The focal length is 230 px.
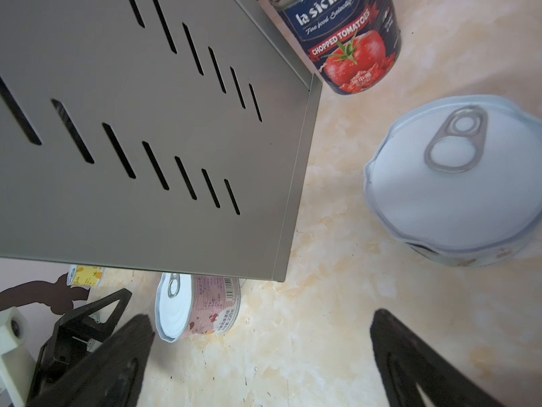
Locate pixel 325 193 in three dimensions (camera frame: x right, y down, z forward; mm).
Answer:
(52, -10, 223)

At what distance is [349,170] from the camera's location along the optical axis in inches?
8.38

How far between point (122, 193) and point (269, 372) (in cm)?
19.3

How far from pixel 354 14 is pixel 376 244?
16.0 cm

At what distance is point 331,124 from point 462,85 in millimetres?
103

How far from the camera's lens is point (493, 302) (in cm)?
13.8

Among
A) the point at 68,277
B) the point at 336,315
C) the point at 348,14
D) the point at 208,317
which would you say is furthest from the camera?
the point at 68,277

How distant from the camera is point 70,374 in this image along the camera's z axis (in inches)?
2.49

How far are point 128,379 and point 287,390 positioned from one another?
0.534 ft

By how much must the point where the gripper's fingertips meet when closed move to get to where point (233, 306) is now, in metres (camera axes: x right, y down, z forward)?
(-0.036, 0.057, 0.154)

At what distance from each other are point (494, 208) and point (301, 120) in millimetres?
170

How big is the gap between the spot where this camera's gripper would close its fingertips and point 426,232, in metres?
0.089

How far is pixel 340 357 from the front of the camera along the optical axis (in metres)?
0.181

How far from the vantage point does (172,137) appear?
0.137m

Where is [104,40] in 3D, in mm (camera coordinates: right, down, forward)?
(-84, -77, 108)

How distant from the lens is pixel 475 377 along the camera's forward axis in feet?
0.445

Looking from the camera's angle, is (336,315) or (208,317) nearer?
(336,315)

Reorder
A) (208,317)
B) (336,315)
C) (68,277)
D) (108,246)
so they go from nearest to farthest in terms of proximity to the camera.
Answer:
(108,246)
(336,315)
(208,317)
(68,277)

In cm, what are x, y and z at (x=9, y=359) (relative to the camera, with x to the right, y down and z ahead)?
(-26.1, 14.5, 22.1)

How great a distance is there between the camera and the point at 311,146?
0.248 meters

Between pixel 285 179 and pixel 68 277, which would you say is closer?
pixel 285 179

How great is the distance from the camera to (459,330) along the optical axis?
14.4 centimetres

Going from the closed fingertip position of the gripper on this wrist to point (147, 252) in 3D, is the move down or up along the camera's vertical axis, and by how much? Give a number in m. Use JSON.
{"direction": "up", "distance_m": 0.020}

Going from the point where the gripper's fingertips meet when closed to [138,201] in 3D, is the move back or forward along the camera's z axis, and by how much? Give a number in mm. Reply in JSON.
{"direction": "forward", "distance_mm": 29}

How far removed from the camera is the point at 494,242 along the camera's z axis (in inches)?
3.90

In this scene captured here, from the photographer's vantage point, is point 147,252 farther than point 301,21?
No

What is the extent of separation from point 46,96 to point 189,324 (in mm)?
195
